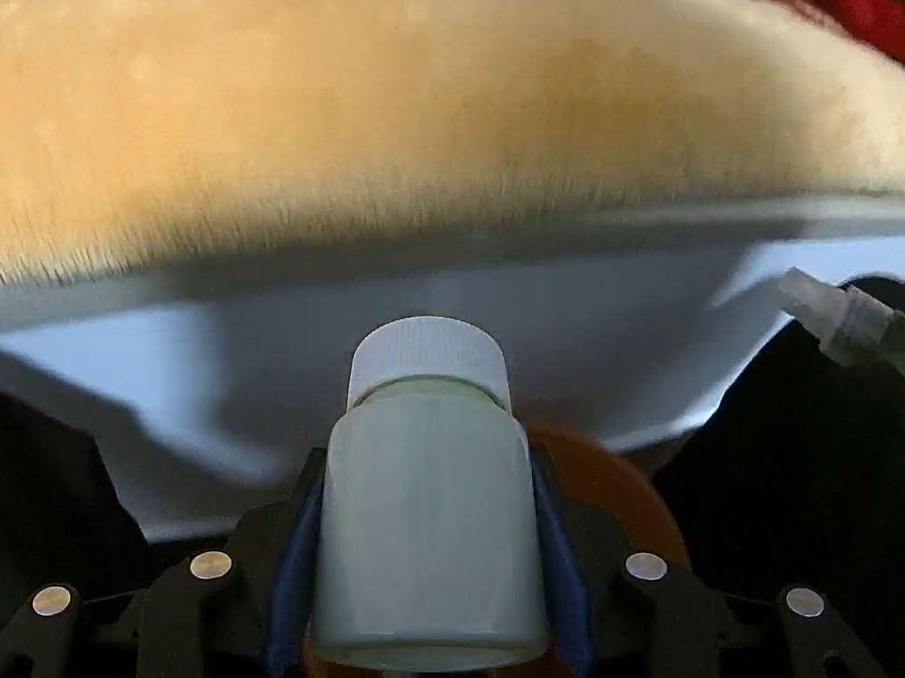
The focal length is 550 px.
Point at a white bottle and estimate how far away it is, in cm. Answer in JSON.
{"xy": [429, 563], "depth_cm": 7.8}
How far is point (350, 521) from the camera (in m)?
0.086
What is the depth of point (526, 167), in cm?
15.9
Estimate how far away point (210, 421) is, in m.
0.288
